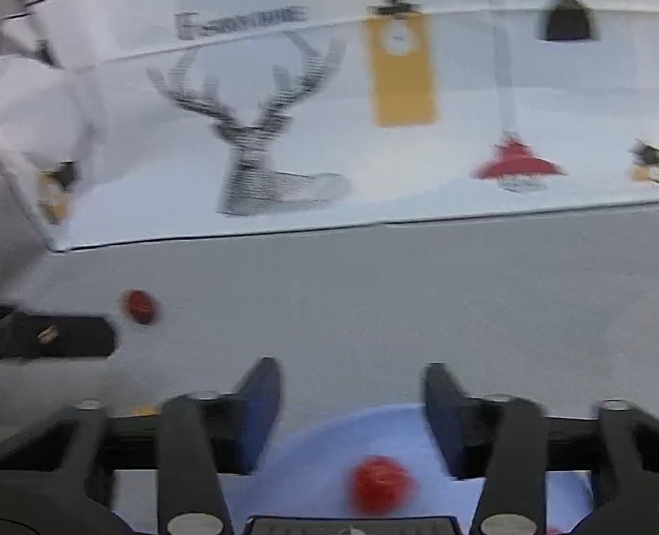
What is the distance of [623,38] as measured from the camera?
42.5 cm

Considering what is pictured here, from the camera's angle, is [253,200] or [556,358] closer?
[556,358]

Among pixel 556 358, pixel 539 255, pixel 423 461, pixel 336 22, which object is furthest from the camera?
pixel 336 22

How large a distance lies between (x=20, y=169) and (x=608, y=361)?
50.6cm

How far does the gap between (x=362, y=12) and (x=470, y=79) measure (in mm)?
122

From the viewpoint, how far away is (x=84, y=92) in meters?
0.506

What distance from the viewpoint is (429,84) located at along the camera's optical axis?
485mm

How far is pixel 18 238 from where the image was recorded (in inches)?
17.37

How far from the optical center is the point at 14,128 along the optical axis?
1.439ft

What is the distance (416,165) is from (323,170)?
0.089 metres

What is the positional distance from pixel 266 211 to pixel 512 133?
242mm

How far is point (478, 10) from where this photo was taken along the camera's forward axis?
17.63 inches

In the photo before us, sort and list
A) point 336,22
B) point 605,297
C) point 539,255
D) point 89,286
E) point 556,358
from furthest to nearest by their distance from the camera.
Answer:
point 336,22
point 89,286
point 539,255
point 605,297
point 556,358

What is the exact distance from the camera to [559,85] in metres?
0.460

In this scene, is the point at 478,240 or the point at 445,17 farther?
the point at 445,17

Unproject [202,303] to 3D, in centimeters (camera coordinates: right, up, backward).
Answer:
(-9.7, -2.8, -40.3)

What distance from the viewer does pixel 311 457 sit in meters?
0.272

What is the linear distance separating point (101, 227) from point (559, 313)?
16.79 inches

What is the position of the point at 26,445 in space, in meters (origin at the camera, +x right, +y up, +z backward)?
(-0.050, -0.030, -0.074)

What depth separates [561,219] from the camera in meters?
0.402

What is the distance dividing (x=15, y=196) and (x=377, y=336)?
1.164 ft

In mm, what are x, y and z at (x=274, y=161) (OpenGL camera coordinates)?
(-55, 104, -517)

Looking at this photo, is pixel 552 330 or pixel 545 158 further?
pixel 545 158
